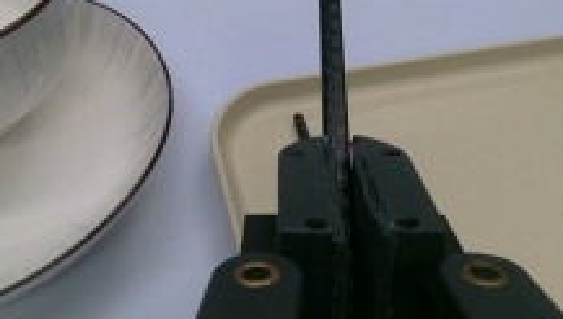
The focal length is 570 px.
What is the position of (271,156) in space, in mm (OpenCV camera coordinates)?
(-4, -1, 245)

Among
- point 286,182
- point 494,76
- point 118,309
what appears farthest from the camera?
point 494,76

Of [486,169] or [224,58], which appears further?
[224,58]

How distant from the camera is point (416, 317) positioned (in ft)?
0.256

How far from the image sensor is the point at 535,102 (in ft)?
0.897

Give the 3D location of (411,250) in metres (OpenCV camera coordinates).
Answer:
(0.017, 0.012, 0.075)

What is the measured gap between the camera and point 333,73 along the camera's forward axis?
113 millimetres

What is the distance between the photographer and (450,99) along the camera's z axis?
27.3 cm

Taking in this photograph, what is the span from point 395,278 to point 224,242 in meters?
0.148

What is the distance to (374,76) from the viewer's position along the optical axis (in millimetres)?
272

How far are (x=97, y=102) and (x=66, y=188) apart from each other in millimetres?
48

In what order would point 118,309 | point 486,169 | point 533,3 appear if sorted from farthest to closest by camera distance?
point 533,3 → point 486,169 → point 118,309

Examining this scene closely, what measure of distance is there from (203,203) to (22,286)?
7.9cm

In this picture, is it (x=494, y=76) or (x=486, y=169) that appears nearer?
(x=486, y=169)

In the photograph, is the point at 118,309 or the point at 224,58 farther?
the point at 224,58

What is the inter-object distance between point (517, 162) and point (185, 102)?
0.504 feet

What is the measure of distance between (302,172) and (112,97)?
186 millimetres

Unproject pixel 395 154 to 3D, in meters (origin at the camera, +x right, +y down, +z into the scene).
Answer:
(0.019, -0.001, 0.096)

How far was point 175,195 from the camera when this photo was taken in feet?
0.761

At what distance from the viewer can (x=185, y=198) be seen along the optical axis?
0.760 ft

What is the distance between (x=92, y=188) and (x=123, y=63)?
0.216 ft

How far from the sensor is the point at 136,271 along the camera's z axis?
0.209m

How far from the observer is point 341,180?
9.5cm
